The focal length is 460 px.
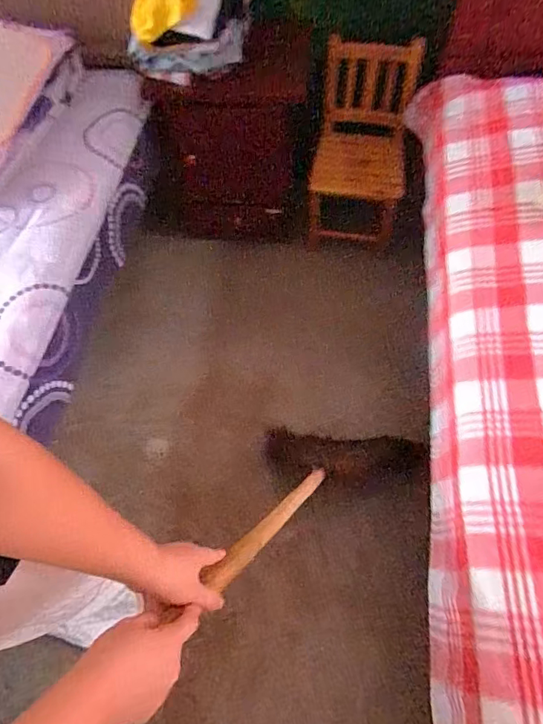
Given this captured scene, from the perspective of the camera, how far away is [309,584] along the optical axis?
44.64 inches

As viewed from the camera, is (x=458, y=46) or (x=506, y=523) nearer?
(x=506, y=523)

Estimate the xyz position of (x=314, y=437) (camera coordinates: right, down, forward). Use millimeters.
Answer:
(116, 207, 1262)

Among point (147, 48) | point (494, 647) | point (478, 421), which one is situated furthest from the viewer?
point (147, 48)

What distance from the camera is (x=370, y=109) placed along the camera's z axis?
1.446 meters

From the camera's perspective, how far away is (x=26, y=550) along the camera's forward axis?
38.0cm

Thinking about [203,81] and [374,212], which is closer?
[203,81]

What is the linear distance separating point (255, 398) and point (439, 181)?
763 mm

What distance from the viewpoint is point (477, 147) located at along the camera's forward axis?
1.100 metres

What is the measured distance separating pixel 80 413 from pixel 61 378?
0.333 meters

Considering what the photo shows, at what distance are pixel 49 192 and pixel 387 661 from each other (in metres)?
1.310

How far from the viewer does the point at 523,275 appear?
36.31 inches

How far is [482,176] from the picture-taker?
1.082 m

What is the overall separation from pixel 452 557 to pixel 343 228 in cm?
103.0

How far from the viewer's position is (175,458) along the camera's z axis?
4.270 ft

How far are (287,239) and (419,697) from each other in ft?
4.192

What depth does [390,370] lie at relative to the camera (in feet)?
4.218

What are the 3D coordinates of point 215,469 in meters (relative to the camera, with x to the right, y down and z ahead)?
(-0.156, 0.299, 1.290)

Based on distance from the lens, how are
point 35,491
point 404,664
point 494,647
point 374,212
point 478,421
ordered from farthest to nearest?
1. point 374,212
2. point 404,664
3. point 478,421
4. point 494,647
5. point 35,491

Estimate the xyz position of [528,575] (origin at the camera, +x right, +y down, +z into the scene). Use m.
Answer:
(0.369, 0.308, 0.667)

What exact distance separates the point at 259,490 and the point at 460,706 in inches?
26.53

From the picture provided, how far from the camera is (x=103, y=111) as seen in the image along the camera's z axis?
1220 millimetres

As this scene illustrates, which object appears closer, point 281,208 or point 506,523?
point 506,523
